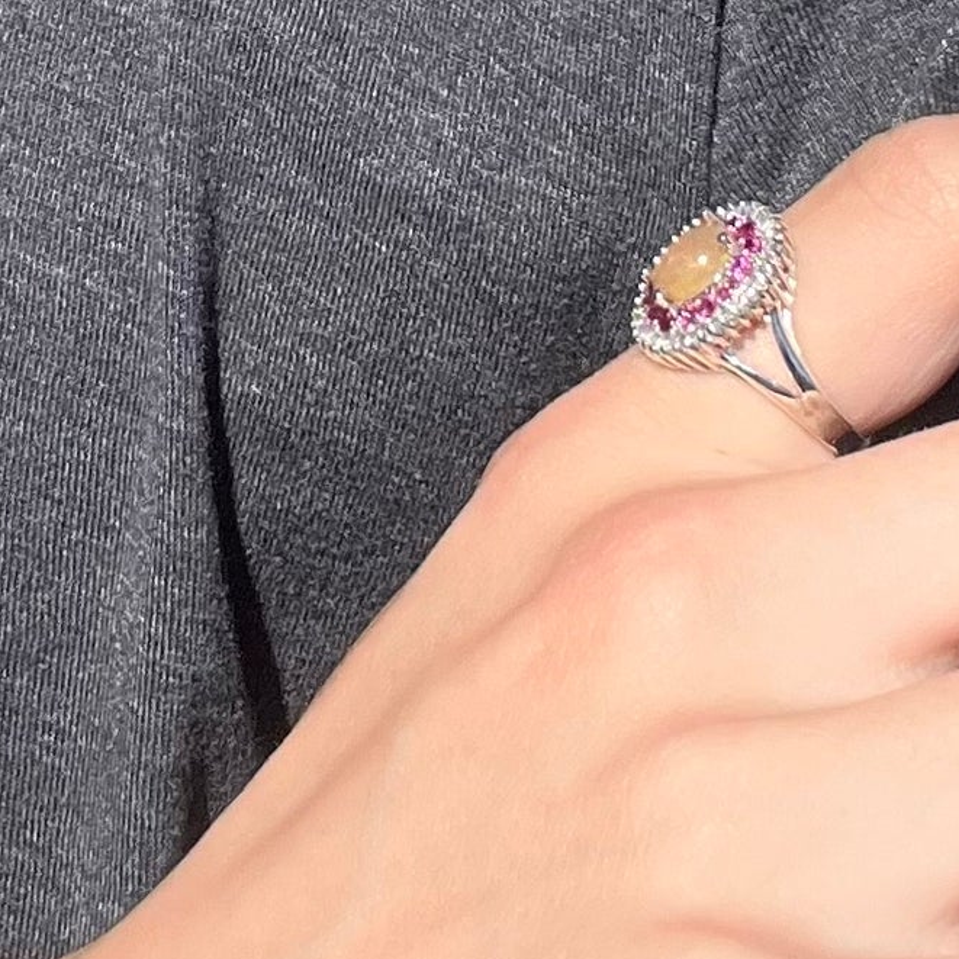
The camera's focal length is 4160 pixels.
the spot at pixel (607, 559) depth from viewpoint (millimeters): 344
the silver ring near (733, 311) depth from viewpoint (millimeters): 351
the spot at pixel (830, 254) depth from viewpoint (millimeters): 348
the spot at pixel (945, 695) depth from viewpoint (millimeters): 323
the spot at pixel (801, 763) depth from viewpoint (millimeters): 326
